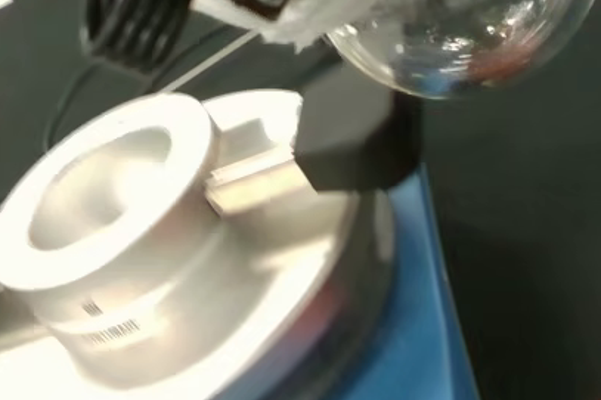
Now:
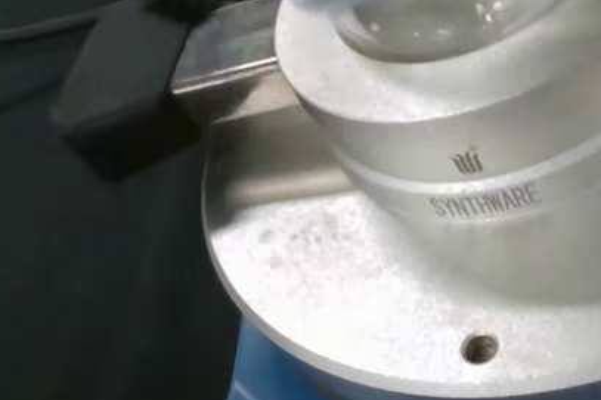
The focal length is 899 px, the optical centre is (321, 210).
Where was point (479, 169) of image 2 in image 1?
[99, 312]
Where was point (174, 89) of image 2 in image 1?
out of view
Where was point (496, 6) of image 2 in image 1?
[109, 212]
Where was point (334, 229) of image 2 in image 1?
[35, 363]
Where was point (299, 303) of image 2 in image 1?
out of view
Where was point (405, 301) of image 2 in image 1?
out of view
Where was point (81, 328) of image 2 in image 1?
out of view
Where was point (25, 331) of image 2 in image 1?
out of view
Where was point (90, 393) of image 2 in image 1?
out of view
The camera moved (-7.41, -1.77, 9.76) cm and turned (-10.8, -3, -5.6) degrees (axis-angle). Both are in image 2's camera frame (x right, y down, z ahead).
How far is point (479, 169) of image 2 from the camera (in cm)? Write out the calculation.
Same point in image 1: (99, 312)
Lens distortion: small
Without the rotation = (99, 312) rotated by (10.8, 3, 5.6) degrees = (148, 122)
Parallax in x = 148 - 479 = -331 px
Pixels from centre = 148 - 321 = -173 px
Depth = (focal length * move right - pixels from centre * move ahead) / parallax = (899 * (-7.41) - (-173) * 9.76) / (-331) = (-6661.59 - (-1688.48)) / (-331) = -4973.11 / (-331) = 15.0 cm
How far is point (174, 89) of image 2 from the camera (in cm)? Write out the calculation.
Same point in image 1: out of view, so can't triangulate
Depth by eye: about 19.1 cm
